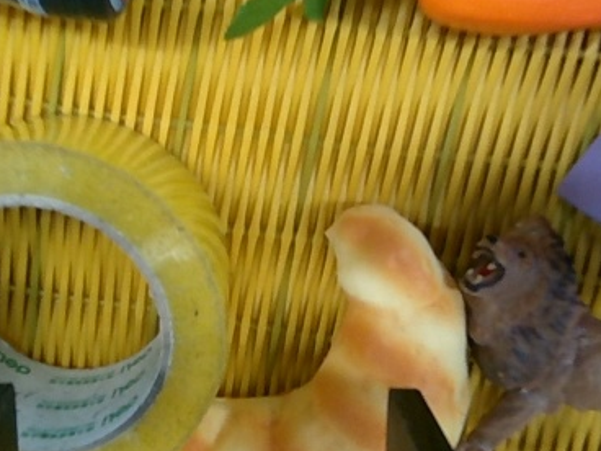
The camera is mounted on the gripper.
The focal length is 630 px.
(1) Where in the image do you see the tape, and how far from the camera (in millimetres)? Write "missing" for anything that's not in the picture.
Solution: [25, 317], 229 millimetres
(2) distance from the point at [572, 147] to the point at [53, 427] (millimetres)? A rough figure will do.
Solution: About 192 millimetres.
(3) At what distance from the camera does the point at [40, 237] appear (millimetres)? A rough figure will do.
Solution: About 220 millimetres.
(4) Report the depth value at the toy lion. Report lengths in millimetres. A rough figure will do. Write "missing" for anything that's not in the picture.
Solution: About 207 millimetres.
(5) So how far is the croissant at [351, 383] from the point at [477, 183] (millimetres)? A rough figure will do. Write "missing" for anything that's not in the picture.
Solution: About 79 millimetres.
